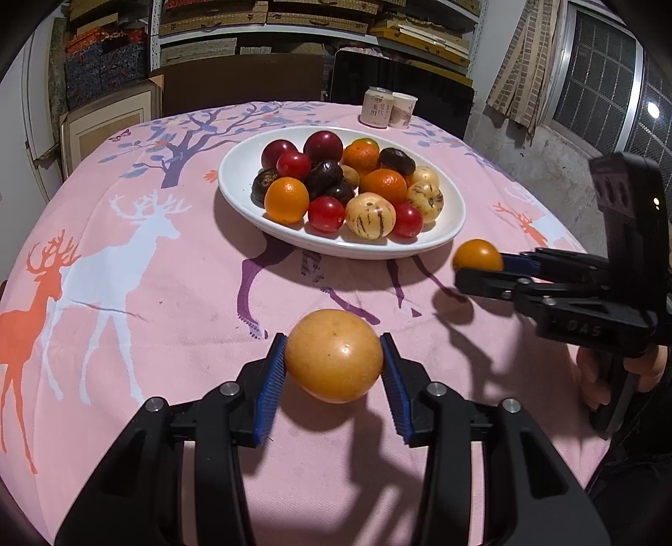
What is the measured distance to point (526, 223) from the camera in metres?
0.324

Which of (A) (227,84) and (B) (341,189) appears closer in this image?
(B) (341,189)

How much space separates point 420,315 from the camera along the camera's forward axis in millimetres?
180

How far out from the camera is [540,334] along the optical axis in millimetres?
98

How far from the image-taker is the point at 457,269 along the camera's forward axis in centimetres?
16.8

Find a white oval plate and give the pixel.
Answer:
[235,177]

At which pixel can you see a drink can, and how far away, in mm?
(377,106), 457 mm

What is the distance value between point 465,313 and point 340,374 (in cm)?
13.7

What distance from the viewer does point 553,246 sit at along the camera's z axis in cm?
29.3

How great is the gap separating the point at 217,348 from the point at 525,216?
46.6cm

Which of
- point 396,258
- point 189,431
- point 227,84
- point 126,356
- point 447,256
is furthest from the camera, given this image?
point 227,84

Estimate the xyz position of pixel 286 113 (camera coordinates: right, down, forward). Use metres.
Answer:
(-0.100, -0.354, 0.472)

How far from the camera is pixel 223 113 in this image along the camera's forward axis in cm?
44.9

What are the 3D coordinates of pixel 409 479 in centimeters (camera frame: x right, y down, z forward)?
(4.2, 10.9, 10.2)

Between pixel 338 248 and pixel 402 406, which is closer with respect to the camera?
pixel 402 406

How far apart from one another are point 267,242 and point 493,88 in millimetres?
1817

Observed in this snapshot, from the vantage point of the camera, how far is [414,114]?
1.271 metres

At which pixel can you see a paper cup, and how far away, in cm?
(404, 110), 48.6 cm

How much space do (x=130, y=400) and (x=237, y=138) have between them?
392 millimetres

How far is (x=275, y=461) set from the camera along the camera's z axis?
104 millimetres

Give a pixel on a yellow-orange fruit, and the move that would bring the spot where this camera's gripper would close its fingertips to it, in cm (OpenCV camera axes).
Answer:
(334, 355), offset (0.1, -0.3, -3.1)
